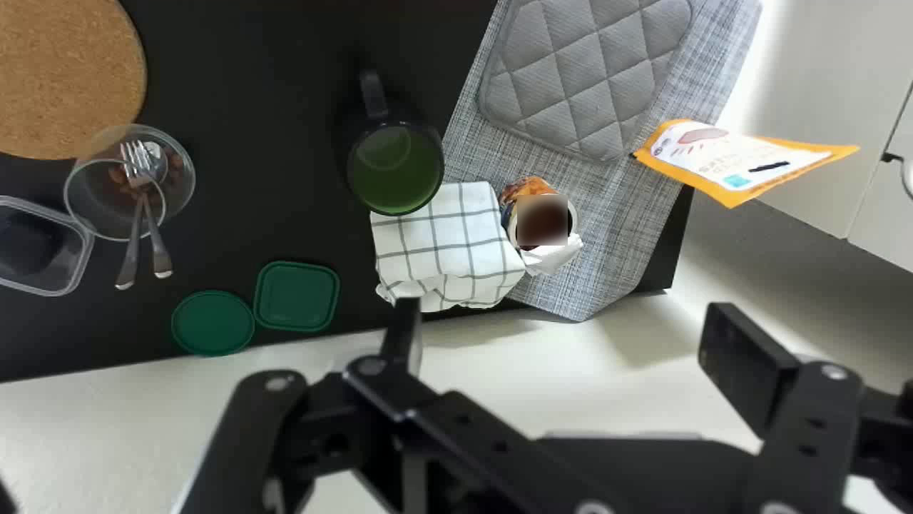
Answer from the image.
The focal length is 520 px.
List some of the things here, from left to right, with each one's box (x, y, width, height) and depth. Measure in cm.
round cork trivet: [0, 0, 146, 159]; 45.6 cm
clear plastic container: [0, 196, 94, 100]; 52.4 cm
clear plastic cup: [63, 124, 132, 118]; 49.9 cm
metal fork: [121, 141, 52, 137]; 48.9 cm
green round lid: [171, 291, 84, 65]; 60.6 cm
green square lid: [254, 261, 86, 71]; 62.0 cm
black mug: [339, 70, 105, 146]; 47.1 cm
checkered cloth: [370, 182, 155, 130]; 58.8 cm
gray woven placemat: [444, 0, 316, 321]; 68.0 cm
gray quilted potholder: [479, 0, 216, 161]; 57.6 cm
orange and white packet: [634, 119, 225, 89]; 50.3 cm

